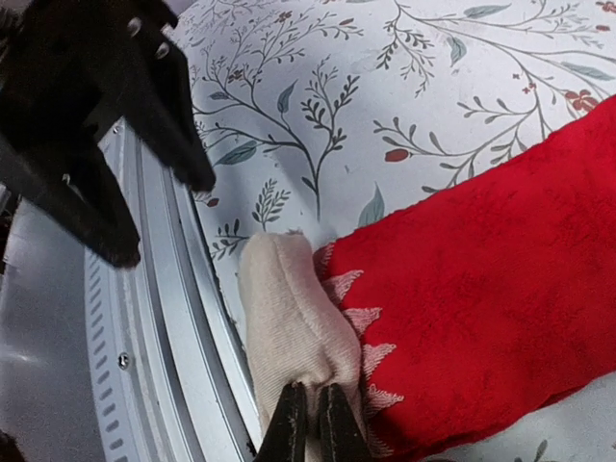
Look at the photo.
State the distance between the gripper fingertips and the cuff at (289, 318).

about 27 millimeters

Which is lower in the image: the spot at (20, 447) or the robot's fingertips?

the spot at (20, 447)

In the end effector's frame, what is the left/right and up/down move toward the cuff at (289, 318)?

left: 7 millimeters, up: 23 millimeters

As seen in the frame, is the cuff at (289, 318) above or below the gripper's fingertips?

above

